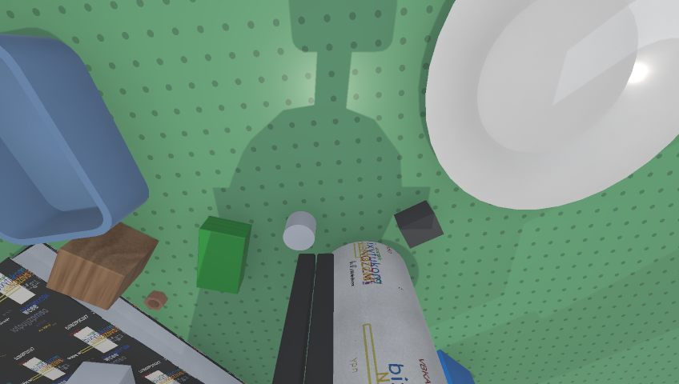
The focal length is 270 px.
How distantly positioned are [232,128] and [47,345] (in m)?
0.228

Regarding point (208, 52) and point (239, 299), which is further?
point (239, 299)

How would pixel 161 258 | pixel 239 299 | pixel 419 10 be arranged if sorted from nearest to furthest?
pixel 419 10 → pixel 161 258 → pixel 239 299

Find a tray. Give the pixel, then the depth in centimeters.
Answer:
(39, 162), 15.6 centimeters

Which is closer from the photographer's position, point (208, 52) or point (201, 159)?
point (208, 52)

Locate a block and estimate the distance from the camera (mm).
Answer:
(418,224), 165 mm

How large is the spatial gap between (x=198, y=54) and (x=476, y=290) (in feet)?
0.819

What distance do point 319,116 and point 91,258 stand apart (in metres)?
0.153

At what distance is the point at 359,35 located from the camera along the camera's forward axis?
0.438ft

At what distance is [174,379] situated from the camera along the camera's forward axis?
0.226 m

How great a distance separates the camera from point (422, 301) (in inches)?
8.63

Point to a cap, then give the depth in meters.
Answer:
(299, 230), 0.165 meters

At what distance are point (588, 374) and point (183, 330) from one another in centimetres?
39.8

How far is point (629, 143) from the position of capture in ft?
0.487

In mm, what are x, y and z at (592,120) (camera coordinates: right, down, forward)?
(144, -41, 151)

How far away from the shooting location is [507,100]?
145 mm

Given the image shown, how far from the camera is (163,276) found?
7.93 inches

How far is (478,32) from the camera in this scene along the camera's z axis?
4.90 inches

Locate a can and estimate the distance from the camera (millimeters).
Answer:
(379, 321), 129 millimeters

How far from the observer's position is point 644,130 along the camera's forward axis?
0.476 feet

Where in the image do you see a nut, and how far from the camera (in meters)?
(155, 300), 0.203 meters

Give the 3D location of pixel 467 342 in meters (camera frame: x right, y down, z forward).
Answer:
(0.118, 0.139, 0.245)

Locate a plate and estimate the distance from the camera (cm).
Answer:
(552, 96), 14.5 cm
